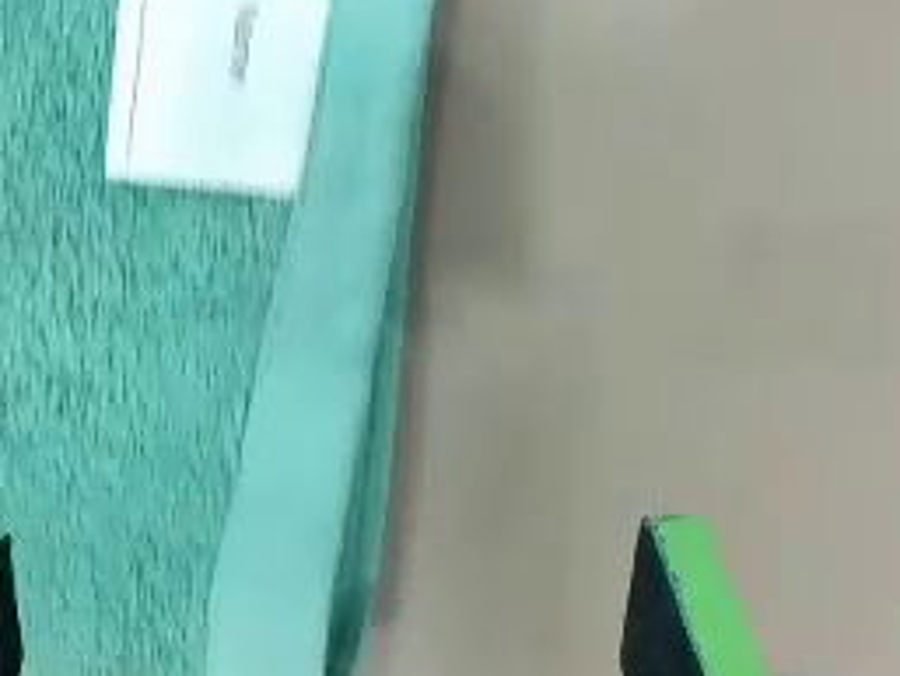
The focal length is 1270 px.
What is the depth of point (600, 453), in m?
0.202
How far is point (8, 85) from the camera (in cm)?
21.4
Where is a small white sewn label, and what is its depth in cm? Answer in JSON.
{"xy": [218, 57], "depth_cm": 20.4}
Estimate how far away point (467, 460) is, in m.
0.207
